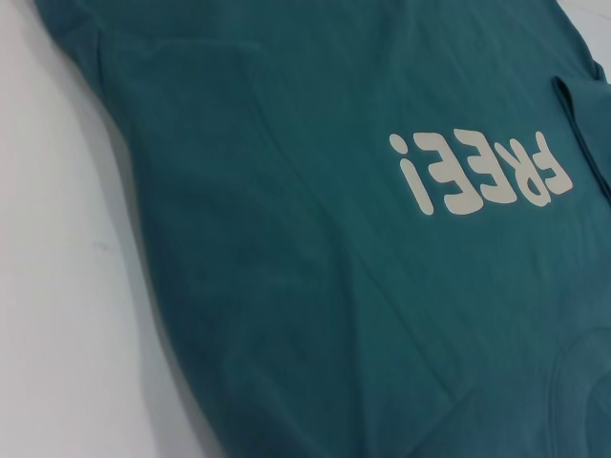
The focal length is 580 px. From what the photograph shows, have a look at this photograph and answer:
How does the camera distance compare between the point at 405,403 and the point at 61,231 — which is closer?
the point at 61,231

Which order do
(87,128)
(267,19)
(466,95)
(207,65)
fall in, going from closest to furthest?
(87,128), (207,65), (267,19), (466,95)

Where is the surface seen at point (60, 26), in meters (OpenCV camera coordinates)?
(-0.094, -0.082, 0.232)

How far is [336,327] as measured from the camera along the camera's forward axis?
0.740 feet

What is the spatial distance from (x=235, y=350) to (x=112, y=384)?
0.040 m

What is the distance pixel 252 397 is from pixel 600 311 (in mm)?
249

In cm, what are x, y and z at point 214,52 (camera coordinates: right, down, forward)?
(-3.8, -8.2, 26.3)

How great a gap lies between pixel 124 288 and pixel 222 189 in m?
0.054

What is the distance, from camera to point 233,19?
0.932ft

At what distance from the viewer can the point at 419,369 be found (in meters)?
0.240

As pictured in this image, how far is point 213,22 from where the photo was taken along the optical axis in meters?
0.275

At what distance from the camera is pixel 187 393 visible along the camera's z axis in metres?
0.191

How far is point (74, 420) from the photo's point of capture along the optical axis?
6.66 inches

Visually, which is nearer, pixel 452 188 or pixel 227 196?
pixel 227 196

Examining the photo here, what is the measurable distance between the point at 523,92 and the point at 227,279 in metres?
0.323

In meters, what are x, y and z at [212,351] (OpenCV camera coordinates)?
(-0.029, 0.040, 0.194)

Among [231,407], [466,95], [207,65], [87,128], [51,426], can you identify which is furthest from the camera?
[466,95]

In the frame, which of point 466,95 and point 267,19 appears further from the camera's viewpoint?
point 466,95

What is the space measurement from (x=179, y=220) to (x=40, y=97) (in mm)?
68

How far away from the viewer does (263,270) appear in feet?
0.712

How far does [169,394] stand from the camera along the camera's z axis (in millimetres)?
187

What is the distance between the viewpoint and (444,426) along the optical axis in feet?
0.765

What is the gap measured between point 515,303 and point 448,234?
0.050m
